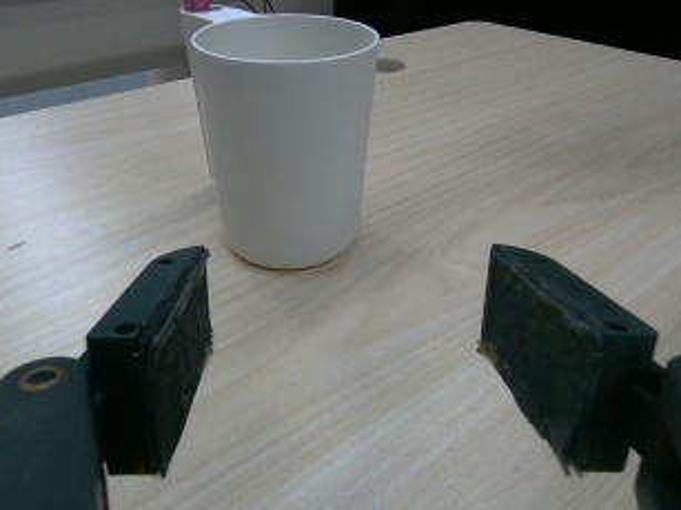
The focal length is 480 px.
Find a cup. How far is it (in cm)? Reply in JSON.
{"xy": [287, 134], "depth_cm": 18.1}
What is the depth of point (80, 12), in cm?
136.4
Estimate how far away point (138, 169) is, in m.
0.31
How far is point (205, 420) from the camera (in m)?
0.16
